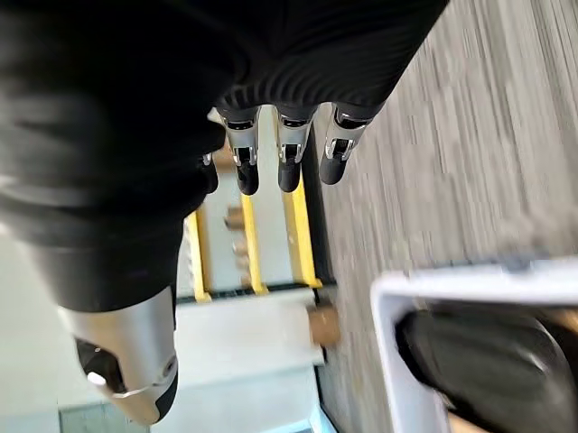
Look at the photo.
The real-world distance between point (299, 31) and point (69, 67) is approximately 4.5 centimeters.
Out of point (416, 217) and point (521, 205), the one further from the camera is point (416, 217).
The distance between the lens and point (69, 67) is 4.6 centimeters.
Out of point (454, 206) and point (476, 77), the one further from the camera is point (454, 206).
